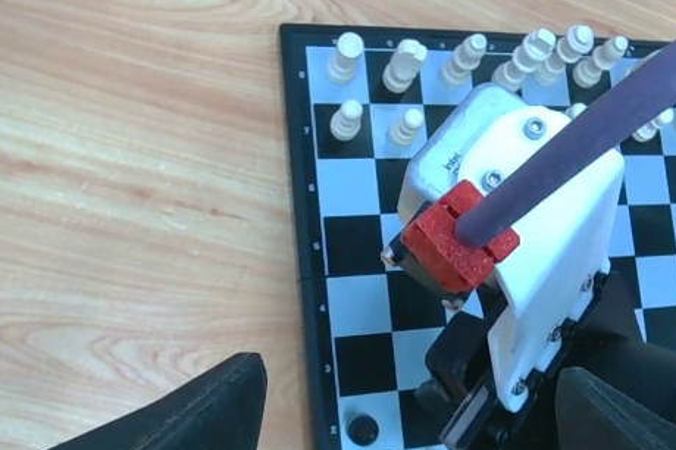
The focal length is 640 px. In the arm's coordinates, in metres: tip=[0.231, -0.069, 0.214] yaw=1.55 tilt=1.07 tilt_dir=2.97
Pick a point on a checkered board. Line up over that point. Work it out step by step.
Checkered board: at (375, 319)
Spot straight below the gripper: (310, 391)
Offset right in the picture ≈ 0.033 m
Offset up in the picture ≈ 0.039 m
Picture right, in the arm's axes = (cos(yaw), sin(yaw)) = (cos(1.55), sin(1.55)) = (0.021, 1.000)
Picture up, in the arm's axes = (-sin(yaw), cos(yaw)) = (-1.000, 0.021)
Move = offset right · picture right + offset up · picture up = 0.033 · (0.021, 1.000) + 0.039 · (-1.000, 0.021) = (-0.038, 0.034) m
Target = tip + move = (0.231, -0.069) + (-0.038, 0.034) = (0.193, -0.035) m
Distance to move = √((-0.038)² + 0.034²) = 0.051 m
Lined up already (within 0.02 m)? 0.051 ≥ 0.02, so no
